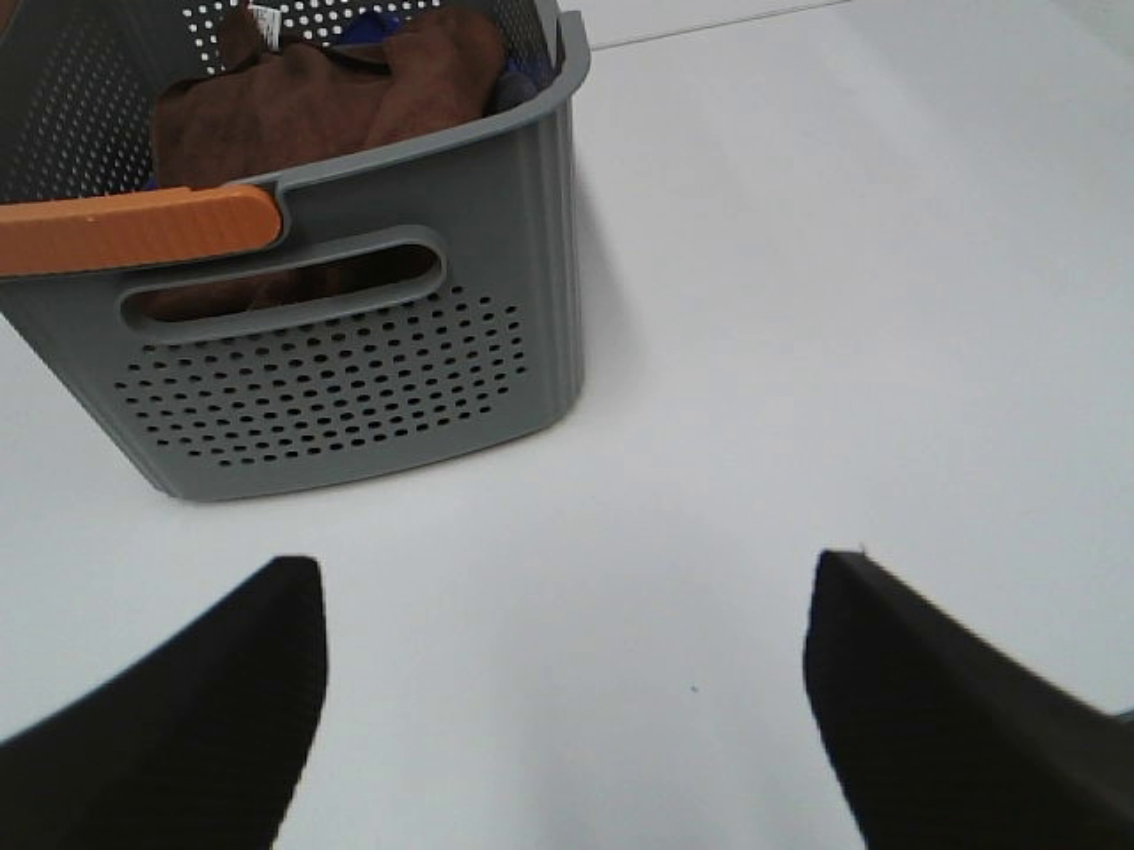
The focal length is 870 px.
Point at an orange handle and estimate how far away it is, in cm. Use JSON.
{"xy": [142, 227], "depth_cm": 29.1}
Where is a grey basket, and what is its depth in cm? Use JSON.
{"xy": [355, 372], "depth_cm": 37.8}
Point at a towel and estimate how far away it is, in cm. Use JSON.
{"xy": [319, 107], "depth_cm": 46.0}
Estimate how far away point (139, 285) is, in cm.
31.8
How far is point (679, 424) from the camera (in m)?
0.457
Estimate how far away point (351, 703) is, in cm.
37.5
